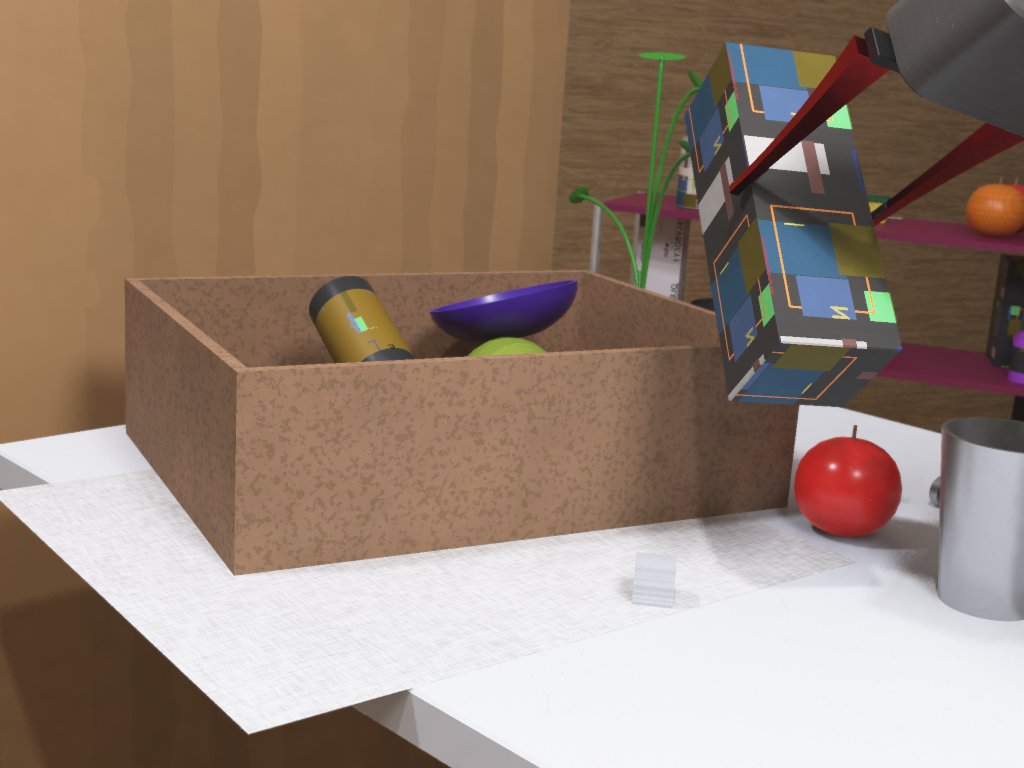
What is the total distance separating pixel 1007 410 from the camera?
459.8cm

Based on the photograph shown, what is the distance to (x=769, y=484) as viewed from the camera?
922 mm

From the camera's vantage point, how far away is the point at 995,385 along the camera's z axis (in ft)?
6.221

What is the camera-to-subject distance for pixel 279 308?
3.385ft

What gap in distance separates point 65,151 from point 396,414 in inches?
18.05

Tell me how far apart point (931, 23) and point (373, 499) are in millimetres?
403

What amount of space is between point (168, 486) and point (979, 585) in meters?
0.520

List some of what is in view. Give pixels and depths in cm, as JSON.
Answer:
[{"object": "block", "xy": [654, 580], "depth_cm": 74.2}]

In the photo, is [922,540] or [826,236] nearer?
[826,236]

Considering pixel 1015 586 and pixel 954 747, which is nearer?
pixel 954 747

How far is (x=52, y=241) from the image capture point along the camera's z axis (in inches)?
42.11

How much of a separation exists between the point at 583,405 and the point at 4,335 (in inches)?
20.06

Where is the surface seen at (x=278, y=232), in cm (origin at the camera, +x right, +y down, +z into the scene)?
(-21.7, -14.1, 122.2)

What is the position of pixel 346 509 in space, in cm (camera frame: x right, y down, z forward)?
(-9.7, 7.4, 77.4)

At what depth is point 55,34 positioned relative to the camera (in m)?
1.035

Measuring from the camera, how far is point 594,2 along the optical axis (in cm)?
359.9

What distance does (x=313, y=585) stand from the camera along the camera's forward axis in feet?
2.444

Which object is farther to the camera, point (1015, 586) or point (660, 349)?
point (660, 349)
